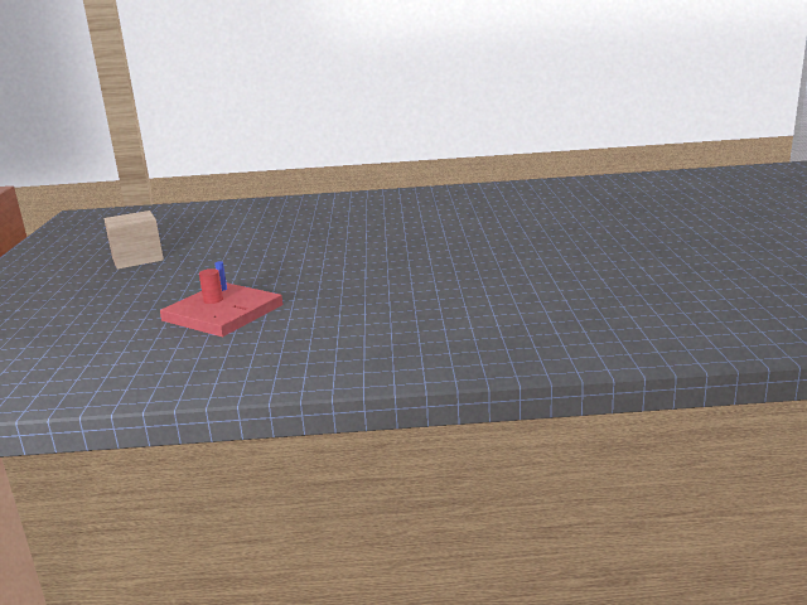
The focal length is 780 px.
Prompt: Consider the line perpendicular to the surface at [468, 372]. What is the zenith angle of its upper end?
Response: 0 deg

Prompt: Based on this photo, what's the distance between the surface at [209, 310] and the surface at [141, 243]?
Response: 21.2 centimetres

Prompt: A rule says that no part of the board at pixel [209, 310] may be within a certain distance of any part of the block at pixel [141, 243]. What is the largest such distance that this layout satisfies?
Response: 14.4 centimetres

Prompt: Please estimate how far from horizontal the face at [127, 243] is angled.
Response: 90 deg

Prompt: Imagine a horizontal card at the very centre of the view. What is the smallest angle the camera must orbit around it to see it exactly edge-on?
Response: 23 deg

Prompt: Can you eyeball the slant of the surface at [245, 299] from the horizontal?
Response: 1 deg

